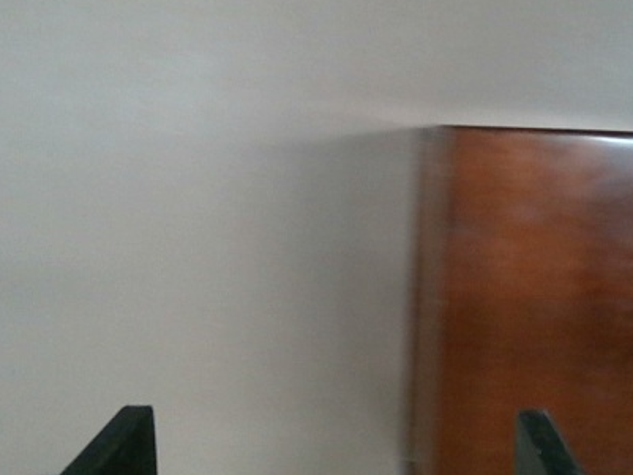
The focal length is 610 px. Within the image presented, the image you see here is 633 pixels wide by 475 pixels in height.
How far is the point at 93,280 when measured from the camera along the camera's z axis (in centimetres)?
63.7

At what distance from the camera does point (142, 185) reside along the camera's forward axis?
617mm

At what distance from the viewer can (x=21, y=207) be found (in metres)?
0.631

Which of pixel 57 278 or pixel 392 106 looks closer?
pixel 392 106

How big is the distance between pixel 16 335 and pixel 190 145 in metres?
0.265

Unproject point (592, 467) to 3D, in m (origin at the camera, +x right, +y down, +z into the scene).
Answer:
(0.188, 0.157, 0.405)

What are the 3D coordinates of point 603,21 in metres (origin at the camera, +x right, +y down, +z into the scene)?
(0.275, -0.208, 0.554)

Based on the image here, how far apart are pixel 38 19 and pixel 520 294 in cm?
51.2

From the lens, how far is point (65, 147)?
0.617m

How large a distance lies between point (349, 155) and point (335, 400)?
251mm

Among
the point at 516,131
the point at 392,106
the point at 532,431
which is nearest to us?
the point at 532,431

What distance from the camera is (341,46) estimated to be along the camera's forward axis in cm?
57.9

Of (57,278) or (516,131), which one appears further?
(57,278)

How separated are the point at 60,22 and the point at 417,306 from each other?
433 mm

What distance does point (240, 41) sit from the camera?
0.587m

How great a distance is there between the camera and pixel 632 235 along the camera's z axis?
377mm

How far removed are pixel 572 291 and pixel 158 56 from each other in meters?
0.434

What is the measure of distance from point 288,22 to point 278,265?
23.6 cm

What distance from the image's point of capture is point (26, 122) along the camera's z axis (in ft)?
2.023

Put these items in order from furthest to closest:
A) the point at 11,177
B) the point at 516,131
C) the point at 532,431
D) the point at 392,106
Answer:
the point at 11,177, the point at 392,106, the point at 516,131, the point at 532,431

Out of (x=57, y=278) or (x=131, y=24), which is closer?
(x=131, y=24)

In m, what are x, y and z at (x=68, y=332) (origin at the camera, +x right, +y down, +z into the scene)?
(-0.249, 0.095, 0.648)

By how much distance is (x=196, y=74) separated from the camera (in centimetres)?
59.5
